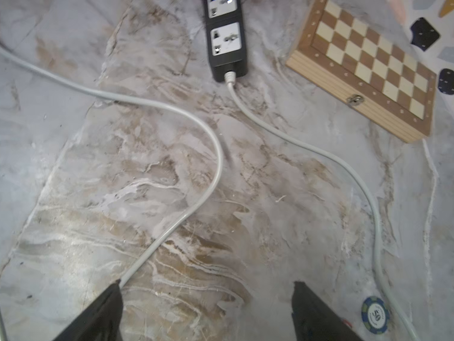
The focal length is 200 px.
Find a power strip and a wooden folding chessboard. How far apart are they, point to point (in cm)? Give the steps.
Power strip: pixel (228, 60), depth ≈ 24.9 cm
Wooden folding chessboard: pixel (340, 55), depth ≈ 29.6 cm
Offset across the image ≈ 17.3 cm
Depth offset = 29.6 − 24.9 = 4.7 cm
Distance = √(offset across the image² + depth offset²) = √(17.3² + 4.7²) = 17.9 cm
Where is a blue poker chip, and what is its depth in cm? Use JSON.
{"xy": [374, 311], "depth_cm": 25.6}
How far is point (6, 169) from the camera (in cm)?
20.6
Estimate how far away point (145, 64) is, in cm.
26.2
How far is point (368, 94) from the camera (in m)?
0.292
